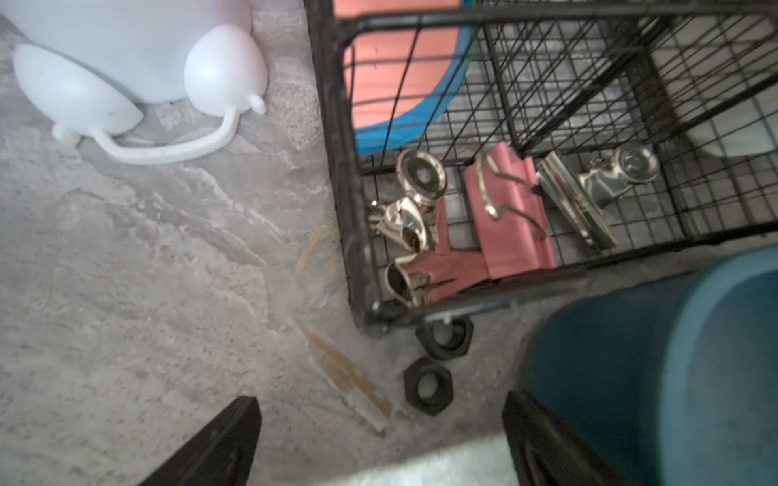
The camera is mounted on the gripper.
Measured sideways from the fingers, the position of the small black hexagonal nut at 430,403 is 20 mm to the right.
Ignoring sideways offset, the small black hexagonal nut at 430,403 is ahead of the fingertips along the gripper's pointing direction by 9 mm.
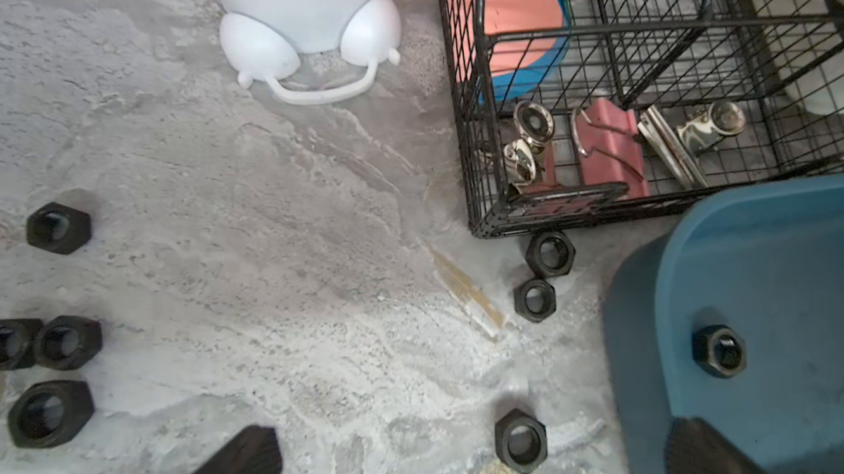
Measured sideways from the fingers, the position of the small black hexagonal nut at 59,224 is 174 mm to the left.
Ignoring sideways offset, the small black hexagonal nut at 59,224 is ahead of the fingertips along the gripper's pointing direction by 93 mm.
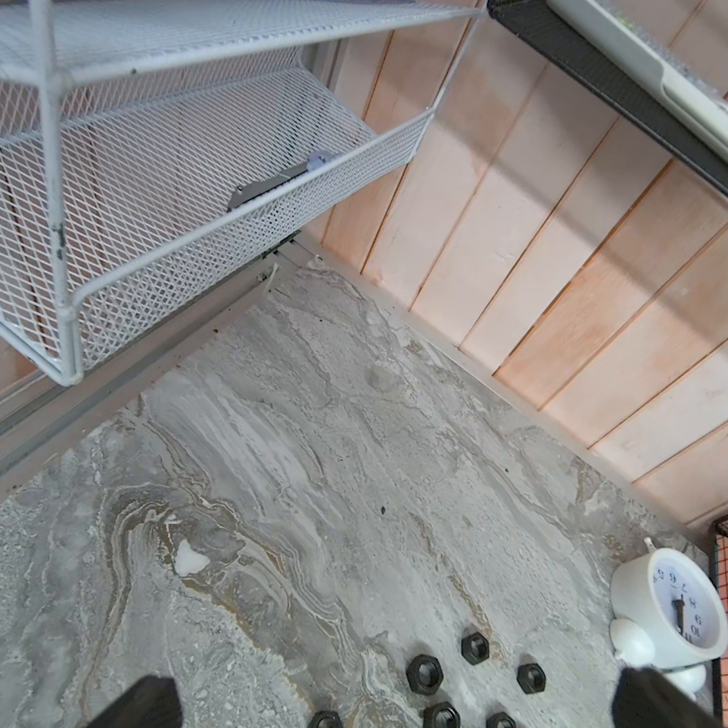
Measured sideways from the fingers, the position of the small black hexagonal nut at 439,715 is 27 mm to the right.
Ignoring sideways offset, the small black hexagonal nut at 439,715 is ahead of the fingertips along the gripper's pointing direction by 122 mm.
